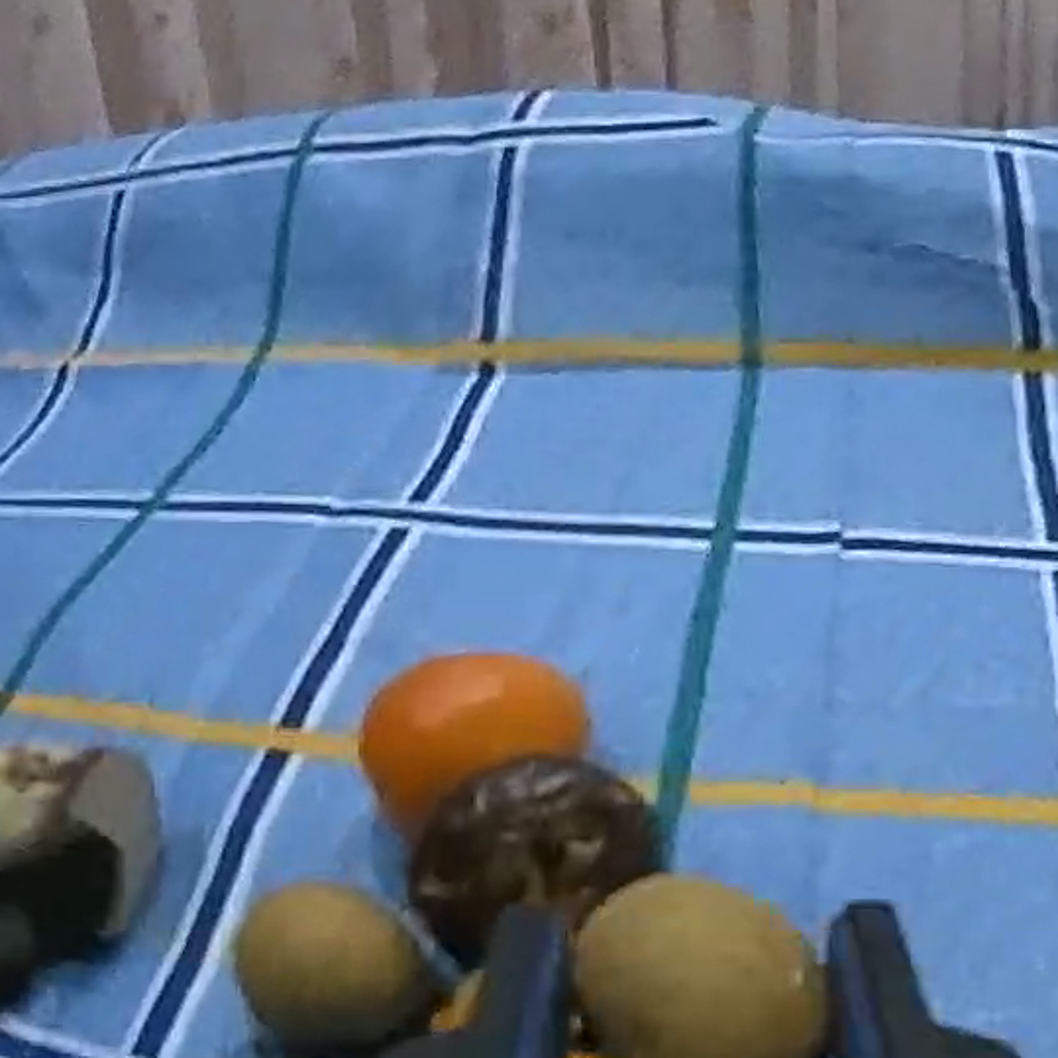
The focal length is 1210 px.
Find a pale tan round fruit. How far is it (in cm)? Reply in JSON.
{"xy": [705, 1002], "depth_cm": 10.9}
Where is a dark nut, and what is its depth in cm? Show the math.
Pixel: (552, 835)
Endpoints: (426, 920), (622, 783)
Span in the image = √((622 − 426)² + (920 − 783)²) = 239 px
Physical span ≈ 3.5 cm
Depth = focal length × physical span ÷ span in the image = 1210 × 3.5 ÷ 239 = 17.7 cm
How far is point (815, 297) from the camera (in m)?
0.329
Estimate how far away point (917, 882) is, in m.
0.193
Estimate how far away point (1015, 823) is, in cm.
20.2
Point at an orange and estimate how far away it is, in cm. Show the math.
Pixel: (444, 719)
Endpoints: (368, 775), (564, 675)
Span in the image = √((564 − 368)² + (775 − 675)²) = 220 px
Physical span ≈ 3.7 cm
Depth = focal length × physical span ÷ span in the image = 1210 × 3.7 ÷ 220 = 20.4 cm
